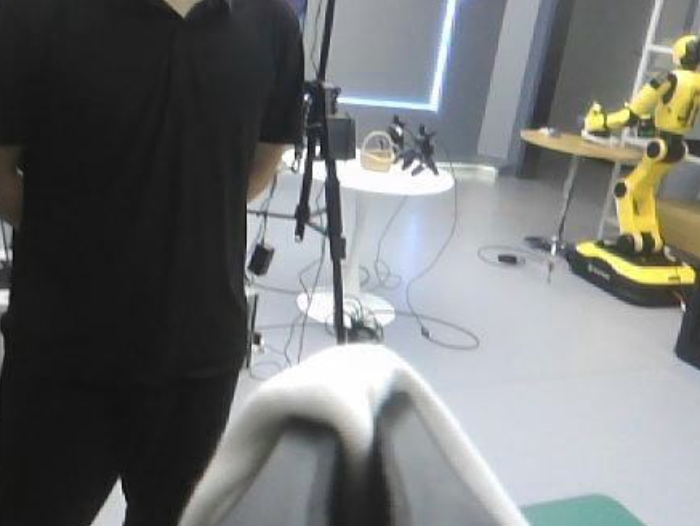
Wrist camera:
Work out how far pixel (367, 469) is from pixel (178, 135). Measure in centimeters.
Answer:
103.3 cm.
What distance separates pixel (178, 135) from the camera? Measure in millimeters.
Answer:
1088 mm.
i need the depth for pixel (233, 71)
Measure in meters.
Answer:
1.097 m.
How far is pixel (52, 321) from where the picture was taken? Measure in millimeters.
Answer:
1184 mm.
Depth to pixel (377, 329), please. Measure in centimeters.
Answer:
329.3 cm.
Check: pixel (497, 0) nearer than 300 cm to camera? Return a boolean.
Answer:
False
